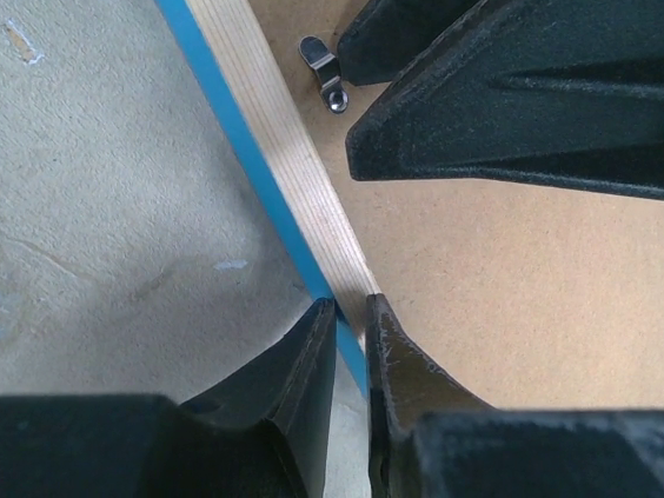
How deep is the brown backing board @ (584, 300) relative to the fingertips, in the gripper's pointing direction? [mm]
49 millimeters

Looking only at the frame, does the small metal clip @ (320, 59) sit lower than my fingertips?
no

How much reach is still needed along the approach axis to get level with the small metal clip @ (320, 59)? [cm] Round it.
5 centimeters

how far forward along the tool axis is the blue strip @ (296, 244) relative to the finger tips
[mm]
13 millimeters

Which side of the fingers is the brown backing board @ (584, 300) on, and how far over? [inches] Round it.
4 inches to the right

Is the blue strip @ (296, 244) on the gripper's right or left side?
left

